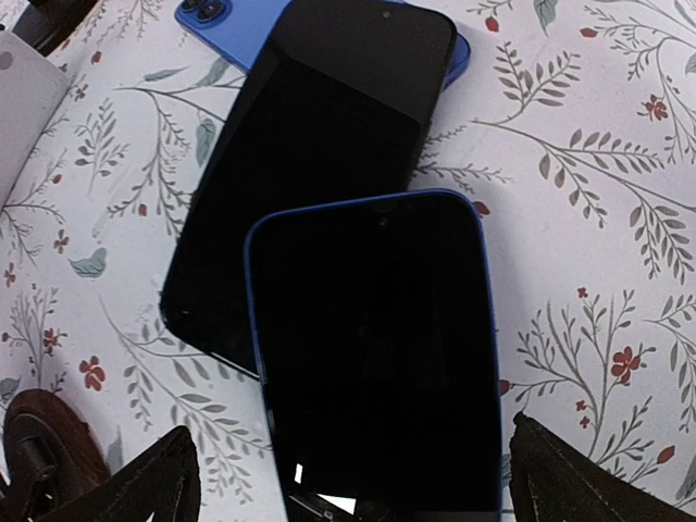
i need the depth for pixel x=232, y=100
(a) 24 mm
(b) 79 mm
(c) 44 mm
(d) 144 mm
(d) 144 mm
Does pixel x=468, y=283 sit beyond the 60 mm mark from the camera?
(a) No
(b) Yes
(b) Yes
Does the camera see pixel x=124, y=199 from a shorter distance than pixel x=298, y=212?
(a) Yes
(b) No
(b) No
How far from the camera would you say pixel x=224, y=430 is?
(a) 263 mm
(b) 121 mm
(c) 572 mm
(b) 121 mm
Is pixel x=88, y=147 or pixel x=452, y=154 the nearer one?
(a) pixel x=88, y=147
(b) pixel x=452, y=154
(b) pixel x=452, y=154
